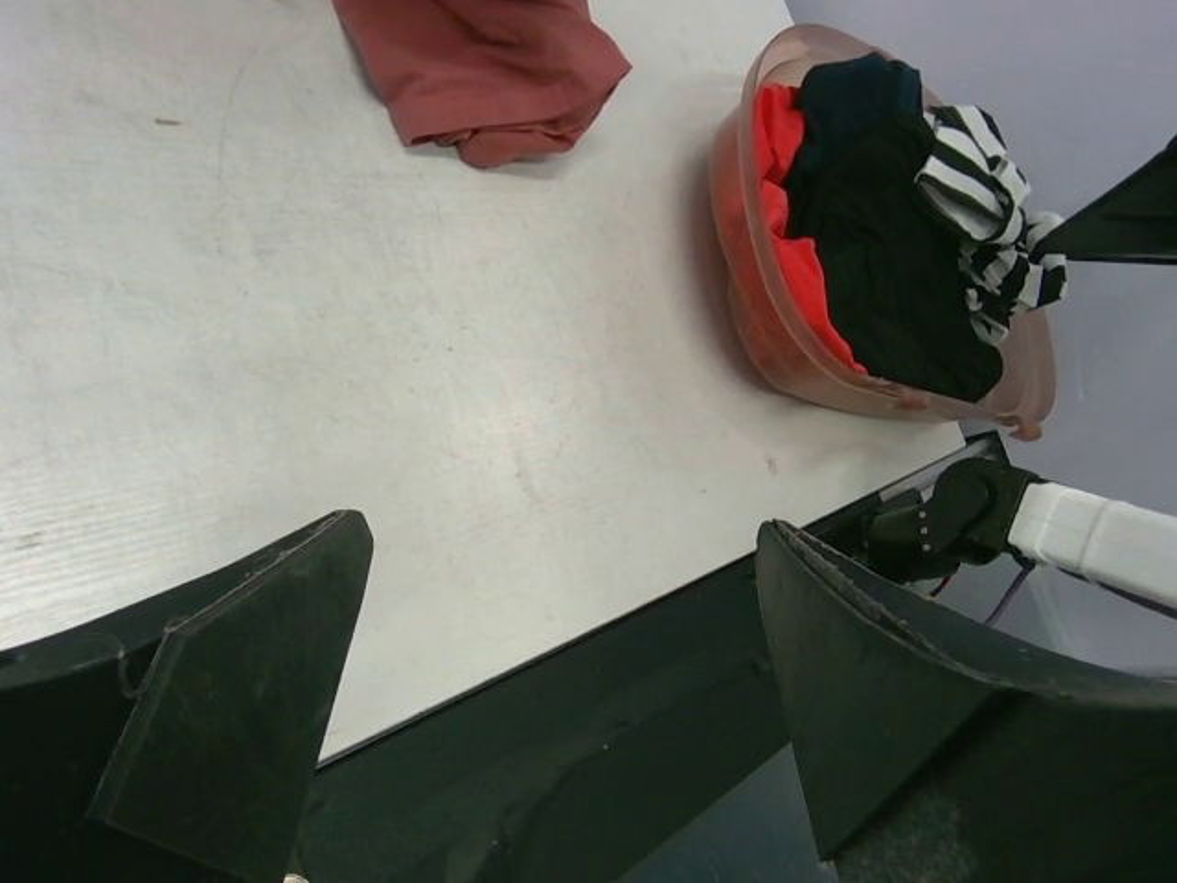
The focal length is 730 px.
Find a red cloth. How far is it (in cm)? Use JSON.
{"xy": [504, 81], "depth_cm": 47.3}
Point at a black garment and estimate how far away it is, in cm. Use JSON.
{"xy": [848, 96], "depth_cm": 59.8}
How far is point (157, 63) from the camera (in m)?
0.393
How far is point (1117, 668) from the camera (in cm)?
77.2
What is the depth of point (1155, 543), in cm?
44.0
